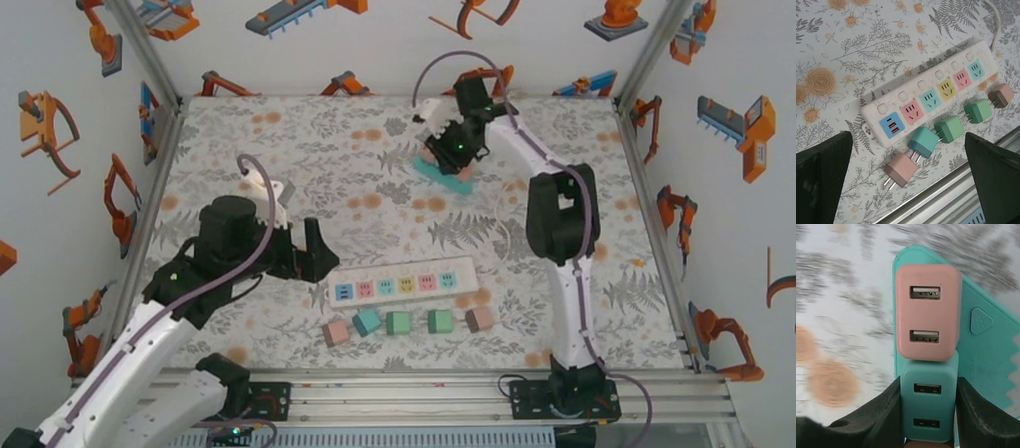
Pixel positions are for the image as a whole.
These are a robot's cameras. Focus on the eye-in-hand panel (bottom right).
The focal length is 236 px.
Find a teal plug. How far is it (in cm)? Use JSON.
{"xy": [928, 411], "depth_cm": 11.1}
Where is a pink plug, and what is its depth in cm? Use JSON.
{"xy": [928, 314], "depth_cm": 9.7}
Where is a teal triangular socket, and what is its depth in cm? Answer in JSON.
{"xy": [1005, 357], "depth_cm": 14.1}
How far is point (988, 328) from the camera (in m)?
0.137
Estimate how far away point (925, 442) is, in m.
0.117
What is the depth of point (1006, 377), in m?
0.145
